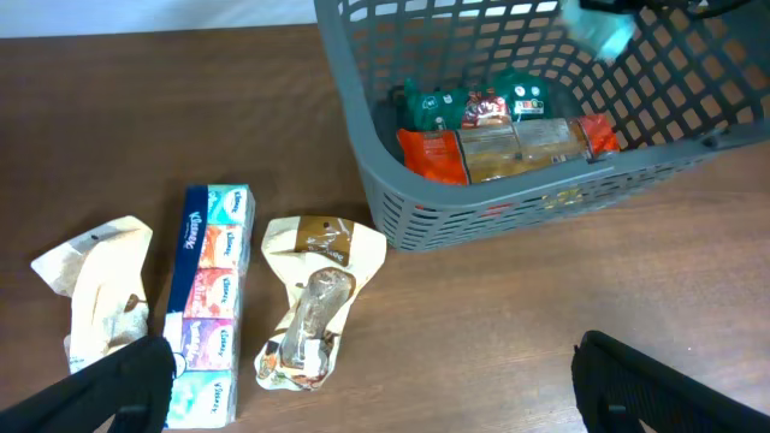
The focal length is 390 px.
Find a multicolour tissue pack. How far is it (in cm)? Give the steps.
Pixel: (206, 289)
Opposite edges: (168, 302), (241, 309)
Span in pixels = √((241 - 168)² + (309 - 302)²) = 73 px
Real span ≈ 7.6 cm
Depth = focal length × real span / span in pixels = 390 × 7.6 / 73 = 40.6 cm
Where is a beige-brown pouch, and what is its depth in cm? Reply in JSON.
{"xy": [314, 295], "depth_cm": 44.8}
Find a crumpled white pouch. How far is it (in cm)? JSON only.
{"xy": [90, 283], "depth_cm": 41.6}
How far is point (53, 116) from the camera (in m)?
0.554
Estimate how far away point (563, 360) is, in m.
0.491
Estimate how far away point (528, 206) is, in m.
0.366
